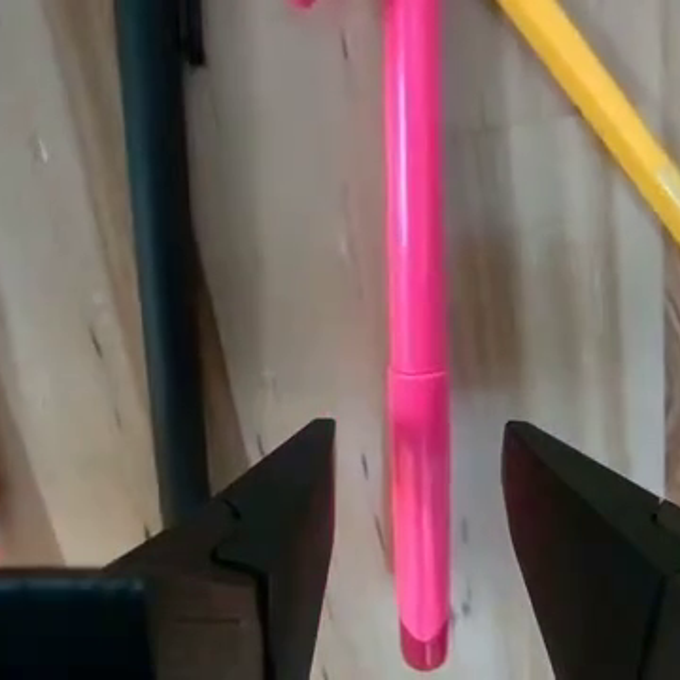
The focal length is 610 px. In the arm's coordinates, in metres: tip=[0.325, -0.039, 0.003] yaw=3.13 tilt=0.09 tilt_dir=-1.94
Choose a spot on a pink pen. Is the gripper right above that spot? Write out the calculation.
Pink pen: pixel (418, 322)
Where the gripper would land: (429, 445)
Error right in the picture ≈ -0.002 m
Error up in the picture ≈ 0.023 m
Picture right, in the arm's axes = (cos(yaw), sin(yaw)) = (cos(3.13), sin(3.13)) = (-1.000, 0.012)
Picture up, in the arm's axes = (-sin(yaw), cos(yaw)) = (-0.012, -1.000)
Move = error right × picture right + error up × picture up = -0.002 × (-1.000, 0.012) + 0.023 × (-0.012, -1.000) = (0.002, -0.023) m
Target = tip + move = (0.325, -0.039) + (0.002, -0.023) = (0.327, -0.062) m
Distance to move = √(0.002² + (-0.023)²) = 0.023 m
Lined up (within 0.02 m)? 0.023 ≥ 0.02, so no
